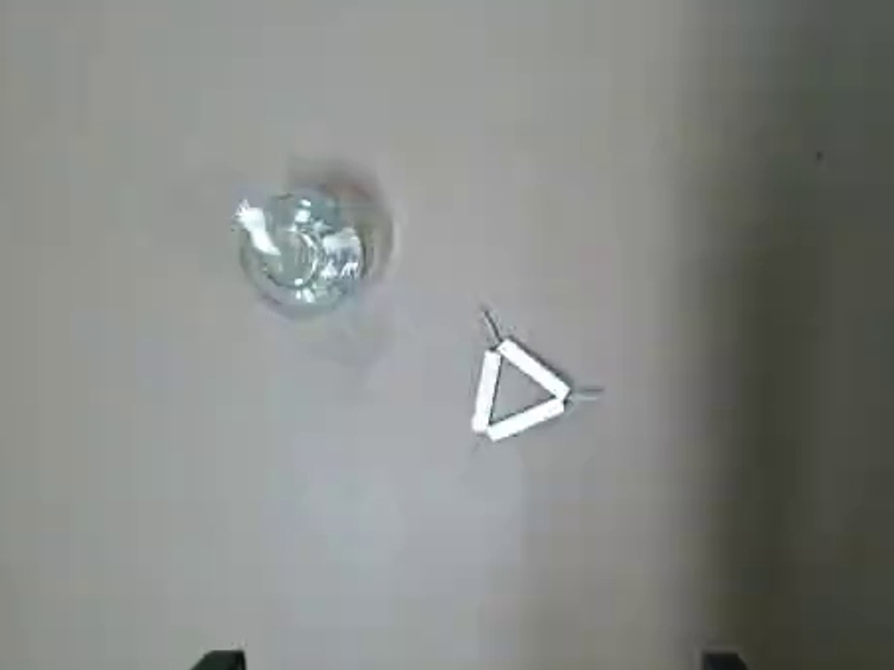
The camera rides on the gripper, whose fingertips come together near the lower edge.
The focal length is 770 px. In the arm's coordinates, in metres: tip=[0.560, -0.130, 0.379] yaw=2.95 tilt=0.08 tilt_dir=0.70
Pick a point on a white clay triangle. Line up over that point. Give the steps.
White clay triangle: at (517, 394)
Where the gripper would land: (546, 384)
Gap right in the image ≈ -0.020 m
Gap up in the image ≈ -0.008 m
Image right, in the arm's axes = (cos(yaw), sin(yaw)) = (cos(2.95), sin(2.95)) = (-0.982, 0.190)
Image up, in the arm's axes = (-sin(yaw), cos(yaw)) = (-0.190, -0.982)
Move = gap right · image right + gap up · image up = -0.020 · (-0.982, 0.190) + (-0.008) · (-0.190, -0.982) = (0.021, 0.004) m
Target = tip + move = (0.560, -0.130) + (0.021, 0.004) = (0.581, -0.126) m
Length of the move = √(0.021² + 0.004²) = 0.021 m
Already lined up (within 0.02 m)? 0.021 ≥ 0.02, so no
